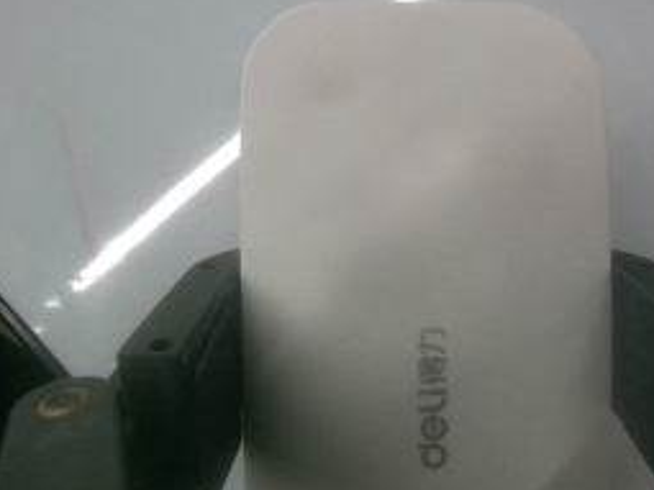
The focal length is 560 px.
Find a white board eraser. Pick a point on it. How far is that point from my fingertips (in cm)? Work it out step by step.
Where the fingertips would meet: at (417, 288), depth ≈ 11.4 cm
White board eraser: at (427, 247), depth ≈ 9.1 cm
Ahead = object depth − fingertip depth = 9.1 − 11.4 = -2.3 cm
Right of the fingertips ≈ 0.0 cm
Down from the fingertips ≈ -0.8 cm
Straight-line distance = √(ahead² + right² + down²) = √((-2.3)² + 0.0² + (-0.8)²) = 2.4 cm
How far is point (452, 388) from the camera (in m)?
0.089
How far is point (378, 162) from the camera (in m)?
0.092
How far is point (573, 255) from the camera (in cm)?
9.2
